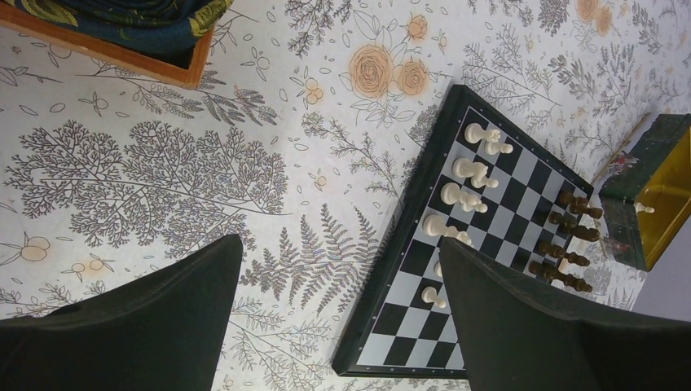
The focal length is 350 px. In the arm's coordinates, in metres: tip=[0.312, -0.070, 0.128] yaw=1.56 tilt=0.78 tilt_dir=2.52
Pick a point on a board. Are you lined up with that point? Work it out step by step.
Board: pixel (399, 340)
Going straight down, the gripper lands at: (260, 188)
Error right in the image ≈ 0.123 m
Error up in the image ≈ -0.164 m
Image right, in the arm's axes = (cos(yaw), sin(yaw)) = (cos(1.56), sin(1.56)) = (0.011, 1.000)
Image up, in the arm's axes = (-sin(yaw), cos(yaw)) = (-1.000, 0.011)
Move = error right × image right + error up × image up = 0.123 × (0.011, 1.000) + (-0.164) × (-1.000, 0.011) = (0.165, 0.121) m
Goal = tip + move = (0.312, -0.070) + (0.165, 0.121) = (0.477, 0.051) m
Distance to move = √(0.165² + 0.121²) = 0.205 m
Lined up (within 0.02 m)? 0.205 ≥ 0.02, so no
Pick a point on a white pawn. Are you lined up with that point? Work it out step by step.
White pawn: pixel (493, 147)
Going straight down, the gripper lands at: (260, 188)
Error right in the image ≈ 0.212 m
Error up in the image ≈ 0.020 m
Image right, in the arm's axes = (cos(yaw), sin(yaw)) = (cos(1.56), sin(1.56)) = (0.011, 1.000)
Image up, in the arm's axes = (-sin(yaw), cos(yaw)) = (-1.000, 0.011)
Move = error right × image right + error up × image up = 0.212 × (0.011, 1.000) + 0.020 × (-1.000, 0.011) = (-0.018, 0.212) m
Goal = tip + move = (0.312, -0.070) + (-0.018, 0.212) = (0.294, 0.142) m
Distance to move = √((-0.018)² + 0.212²) = 0.213 m
Lined up (within 0.02 m)? 0.213 ≥ 0.02, so no
